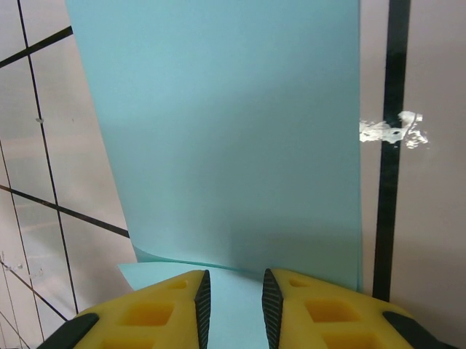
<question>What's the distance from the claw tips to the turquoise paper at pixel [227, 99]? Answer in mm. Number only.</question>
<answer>59</answer>
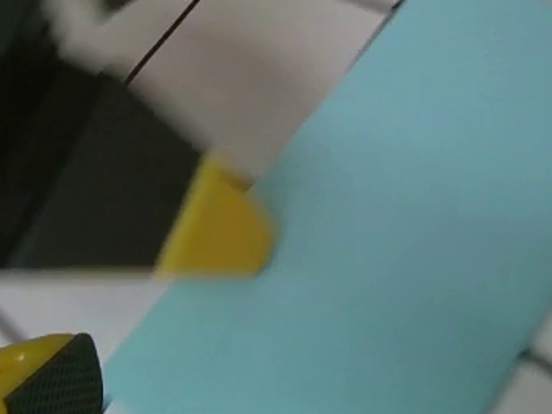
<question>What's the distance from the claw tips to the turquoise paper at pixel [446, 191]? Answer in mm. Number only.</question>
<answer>135</answer>
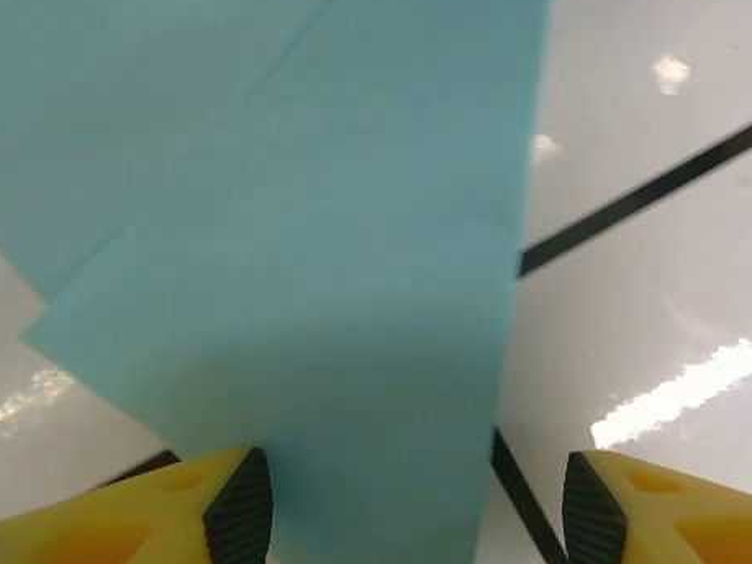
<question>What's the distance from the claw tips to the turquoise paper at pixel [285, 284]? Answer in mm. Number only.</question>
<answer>36</answer>
